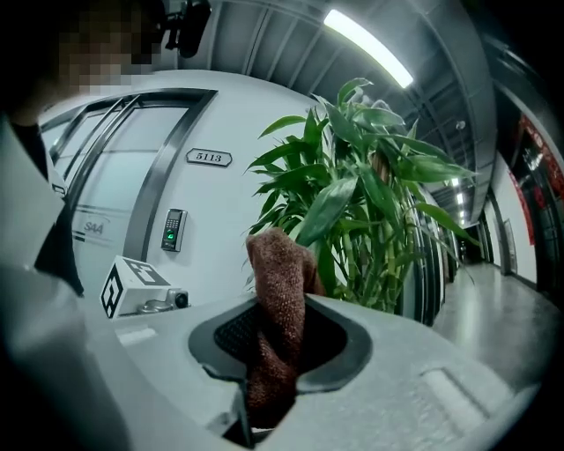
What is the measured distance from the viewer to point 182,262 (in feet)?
1.579

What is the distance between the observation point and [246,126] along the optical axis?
2.638 ft

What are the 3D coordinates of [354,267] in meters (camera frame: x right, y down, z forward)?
(0.161, 0.092, 0.275)

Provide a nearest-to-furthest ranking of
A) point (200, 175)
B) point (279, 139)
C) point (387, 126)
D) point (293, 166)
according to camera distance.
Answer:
point (387, 126) < point (293, 166) < point (200, 175) < point (279, 139)

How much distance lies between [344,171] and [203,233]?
0.591m

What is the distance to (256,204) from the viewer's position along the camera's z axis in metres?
0.669

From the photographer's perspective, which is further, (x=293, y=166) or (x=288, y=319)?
(x=293, y=166)

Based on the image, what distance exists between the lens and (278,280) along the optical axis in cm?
8.2

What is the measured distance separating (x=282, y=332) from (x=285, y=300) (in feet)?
0.073

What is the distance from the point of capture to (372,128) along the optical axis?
19.4 cm

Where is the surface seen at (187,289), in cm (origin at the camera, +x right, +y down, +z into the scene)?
(-40.4, 26.2, 45.9)

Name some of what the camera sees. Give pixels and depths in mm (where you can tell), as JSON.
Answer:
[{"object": "plant", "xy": [371, 203]}, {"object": "cloth", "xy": [277, 290], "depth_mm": 80}, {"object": "number plate", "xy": [209, 157], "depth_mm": 649}]

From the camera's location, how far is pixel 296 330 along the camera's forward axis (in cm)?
7.4

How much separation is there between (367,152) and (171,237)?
0.712m

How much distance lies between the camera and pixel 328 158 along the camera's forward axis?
0.325 metres

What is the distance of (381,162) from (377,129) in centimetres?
7.2

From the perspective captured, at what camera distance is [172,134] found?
0.597 metres

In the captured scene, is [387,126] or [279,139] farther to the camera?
[279,139]
